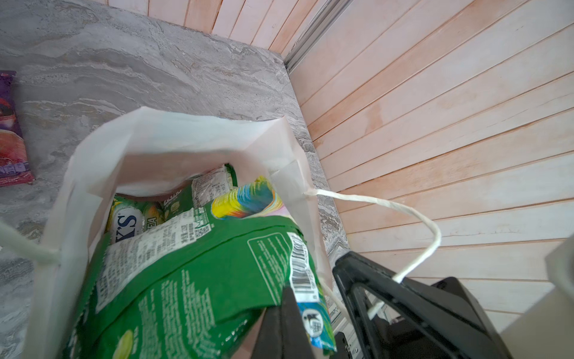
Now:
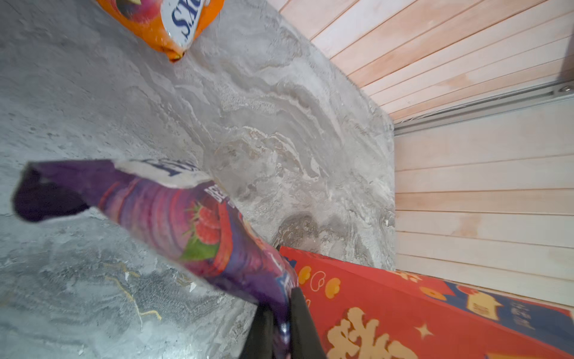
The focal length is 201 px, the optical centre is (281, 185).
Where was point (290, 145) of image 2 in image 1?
[107, 106]
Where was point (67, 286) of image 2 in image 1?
out of view
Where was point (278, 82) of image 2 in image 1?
[67, 52]
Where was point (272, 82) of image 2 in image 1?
[57, 54]
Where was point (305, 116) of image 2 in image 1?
[123, 76]
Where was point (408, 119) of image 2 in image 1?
[292, 45]
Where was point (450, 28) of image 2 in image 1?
out of view
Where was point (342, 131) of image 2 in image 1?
[192, 78]
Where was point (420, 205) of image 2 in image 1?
[334, 122]
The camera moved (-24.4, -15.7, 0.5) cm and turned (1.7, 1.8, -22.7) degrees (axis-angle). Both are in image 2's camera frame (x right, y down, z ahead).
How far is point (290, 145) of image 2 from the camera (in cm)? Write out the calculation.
In image 1: (107, 106)
Lens distortion: small
Corrected for the turn = (107, 106) rotated by (-1.7, -1.8, 22.7) degrees = (142, 48)
Parallax in x = 142 − 290 = -148 px
Pixels from centre = 142 − 281 = -139 px
Depth = (focal length × move right − pixels from centre × move ahead) / parallax = (201 × (-24.4) − (-139) × 0.5) / (-148) = (-4904.4 − (-69.5)) / (-148) = -4834.9 / (-148) = 32.7 cm
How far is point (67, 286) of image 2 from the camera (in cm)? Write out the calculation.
In image 1: out of view, so can't triangulate
Depth ≈ 15.2 cm
